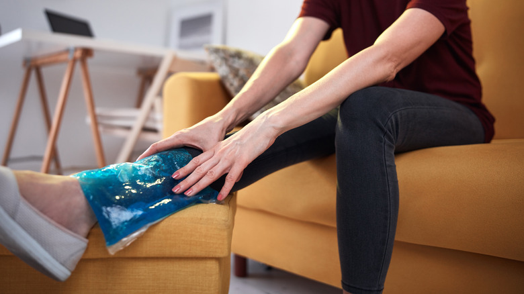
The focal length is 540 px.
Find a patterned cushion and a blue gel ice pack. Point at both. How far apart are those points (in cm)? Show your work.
Patterned cushion: pixel (242, 72), depth ≈ 150.7 cm
Blue gel ice pack: pixel (138, 194), depth ≈ 78.7 cm
Difference in the image plane ≈ 30.3 cm
Depth difference = 150.7 - 78.7 = 72.0 cm
Distance = sqrt(difference in the image plane^2 + depth difference^2) = sqrt(30.3^2 + 72.0^2) = 78.1 cm
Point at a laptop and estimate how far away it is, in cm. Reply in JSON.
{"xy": [68, 24], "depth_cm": 265.2}
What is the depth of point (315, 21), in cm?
129.1
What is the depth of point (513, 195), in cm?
90.7
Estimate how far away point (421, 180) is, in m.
0.989
